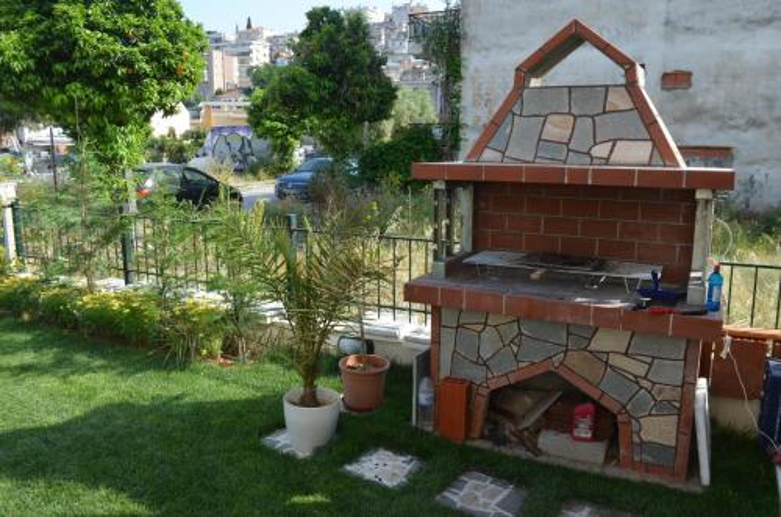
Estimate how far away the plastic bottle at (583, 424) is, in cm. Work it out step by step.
Edge pixels: (585, 402), (582, 441)
Physical size ≈ 26.4 cm
Apparent size = sqrt((585 - 582)^2 + (441 - 402)^2) = 39 px
Focal length ≈ 670 px
Depth = focal length * physical size / apparent size = 670 * 26.4 / 39 = 453.5 cm
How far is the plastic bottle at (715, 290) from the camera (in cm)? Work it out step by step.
Edge pixels: (716, 263), (713, 312)
Physical size ≈ 31.2 cm
Apparent size = sqrt((716 - 713)^2 + (312 - 263)^2) = 49 px
Depth = focal length * physical size / apparent size = 670 * 31.2 / 49 = 426.6 cm
